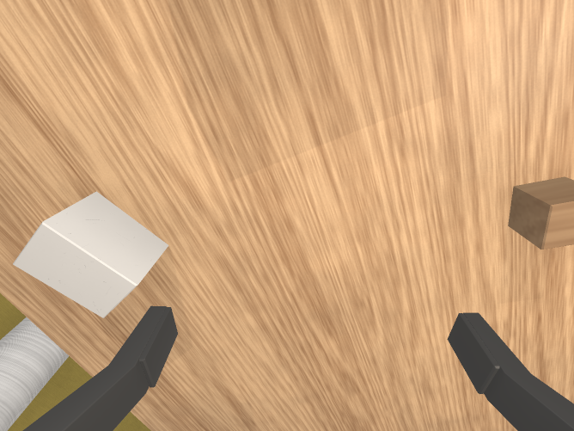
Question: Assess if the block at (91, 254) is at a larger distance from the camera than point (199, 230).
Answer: Nope

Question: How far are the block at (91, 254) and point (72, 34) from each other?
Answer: 0.098 metres

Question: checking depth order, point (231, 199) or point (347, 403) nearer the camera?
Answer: Point (231, 199)

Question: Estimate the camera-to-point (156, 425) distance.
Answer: 0.266 metres

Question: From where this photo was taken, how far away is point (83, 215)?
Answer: 0.137 metres

